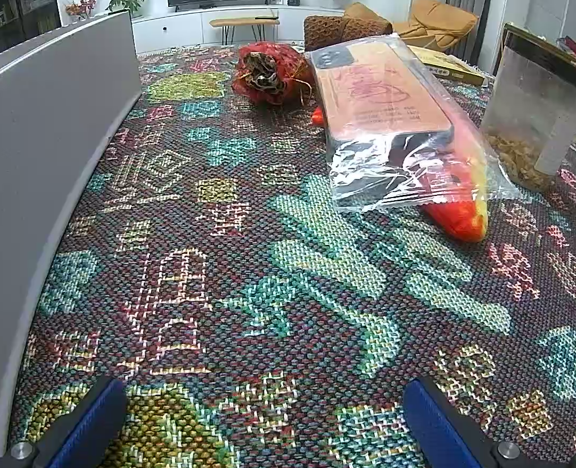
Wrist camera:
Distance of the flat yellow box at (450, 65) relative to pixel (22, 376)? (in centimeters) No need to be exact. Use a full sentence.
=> distance from pixel (22, 376) to the flat yellow box at (450, 65) is roughly 59cm
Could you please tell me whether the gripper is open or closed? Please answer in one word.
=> Open
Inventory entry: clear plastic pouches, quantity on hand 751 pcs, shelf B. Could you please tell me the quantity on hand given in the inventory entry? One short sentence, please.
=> The quantity on hand is 751 pcs.
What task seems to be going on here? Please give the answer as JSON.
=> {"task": "unclear; the gripper is open and facing several items on a patterned cloth, possibly about to pick one up", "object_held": null}
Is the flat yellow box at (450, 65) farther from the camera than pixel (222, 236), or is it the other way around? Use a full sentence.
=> Checking the flat yellow box at (450, 65) against pixel (222, 236), the farther from the camera turns out to be the flat yellow box at (450, 65).
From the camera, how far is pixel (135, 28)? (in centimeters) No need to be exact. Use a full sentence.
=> Relative to the camera, pixel (135, 28) sits at a depth of 204cm.
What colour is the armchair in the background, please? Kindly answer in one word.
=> Tan
